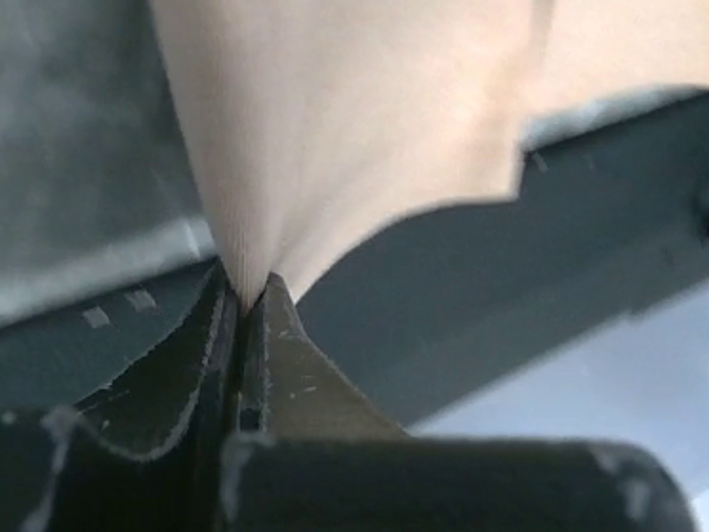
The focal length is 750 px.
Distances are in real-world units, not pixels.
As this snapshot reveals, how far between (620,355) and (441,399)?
0.450 feet

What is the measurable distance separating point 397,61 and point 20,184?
0.274 ft

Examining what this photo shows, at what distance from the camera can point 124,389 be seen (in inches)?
3.37

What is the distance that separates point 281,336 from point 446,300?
0.152 metres

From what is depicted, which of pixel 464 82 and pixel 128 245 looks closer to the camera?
pixel 128 245

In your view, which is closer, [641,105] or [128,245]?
[128,245]

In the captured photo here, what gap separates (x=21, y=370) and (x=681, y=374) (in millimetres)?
426

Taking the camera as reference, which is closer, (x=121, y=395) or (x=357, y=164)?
(x=121, y=395)

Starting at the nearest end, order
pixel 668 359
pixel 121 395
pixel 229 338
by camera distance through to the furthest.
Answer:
pixel 121 395, pixel 229 338, pixel 668 359

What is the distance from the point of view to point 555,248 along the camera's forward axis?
0.906 ft

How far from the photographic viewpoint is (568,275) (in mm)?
296

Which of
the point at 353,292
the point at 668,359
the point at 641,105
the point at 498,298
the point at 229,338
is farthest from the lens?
the point at 668,359

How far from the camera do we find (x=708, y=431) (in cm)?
64.9

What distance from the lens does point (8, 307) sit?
152 mm

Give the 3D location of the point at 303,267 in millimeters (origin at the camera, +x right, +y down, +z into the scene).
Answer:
(-12, 0, 170)

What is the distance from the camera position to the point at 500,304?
0.912ft

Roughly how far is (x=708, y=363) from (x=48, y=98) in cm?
47.9

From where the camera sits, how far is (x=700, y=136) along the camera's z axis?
0.949ft

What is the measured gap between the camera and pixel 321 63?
0.493 ft

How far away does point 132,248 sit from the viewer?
6.35 inches

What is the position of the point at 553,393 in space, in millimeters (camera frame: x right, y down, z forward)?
(95, 60, 375)

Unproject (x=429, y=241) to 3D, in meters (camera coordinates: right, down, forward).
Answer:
(0.022, -0.008, 0.225)

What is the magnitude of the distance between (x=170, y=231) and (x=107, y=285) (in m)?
0.018
